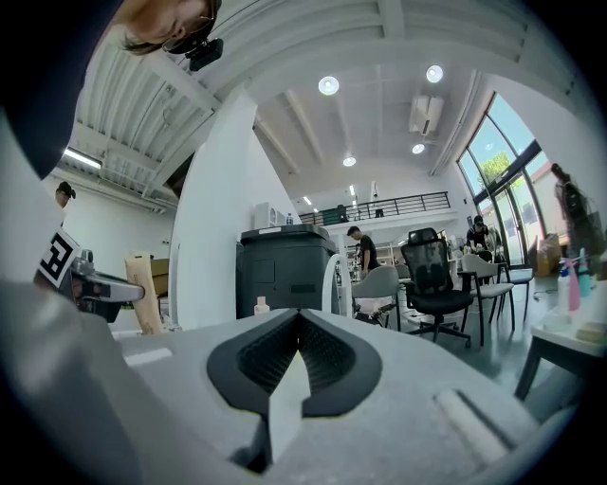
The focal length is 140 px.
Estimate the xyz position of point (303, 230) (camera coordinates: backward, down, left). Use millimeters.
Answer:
(-702, -52, -5)

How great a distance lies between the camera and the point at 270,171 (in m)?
3.002

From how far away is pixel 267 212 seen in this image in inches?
85.93

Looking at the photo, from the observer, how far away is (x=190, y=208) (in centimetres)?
65.1

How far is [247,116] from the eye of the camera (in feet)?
2.995

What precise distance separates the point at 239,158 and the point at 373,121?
5338 mm

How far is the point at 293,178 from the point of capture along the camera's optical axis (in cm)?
642.3

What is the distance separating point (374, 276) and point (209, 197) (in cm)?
129.9

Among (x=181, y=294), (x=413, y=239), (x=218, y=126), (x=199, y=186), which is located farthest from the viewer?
(x=413, y=239)

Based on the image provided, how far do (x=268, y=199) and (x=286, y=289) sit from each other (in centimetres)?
241.5

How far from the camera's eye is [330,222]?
221.34 inches

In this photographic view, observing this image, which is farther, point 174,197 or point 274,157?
point 274,157

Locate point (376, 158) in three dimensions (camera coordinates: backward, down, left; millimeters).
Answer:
(-5094, -3443, -3087)

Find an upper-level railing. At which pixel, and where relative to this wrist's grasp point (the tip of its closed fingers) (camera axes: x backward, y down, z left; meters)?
(398, 203), offset (-4.701, -1.518, -3.736)

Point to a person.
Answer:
[365,248]

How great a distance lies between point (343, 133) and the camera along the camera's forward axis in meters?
4.490

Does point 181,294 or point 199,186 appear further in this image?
point 199,186

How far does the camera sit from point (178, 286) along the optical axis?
22.45 inches

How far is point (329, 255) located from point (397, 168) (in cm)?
626.9
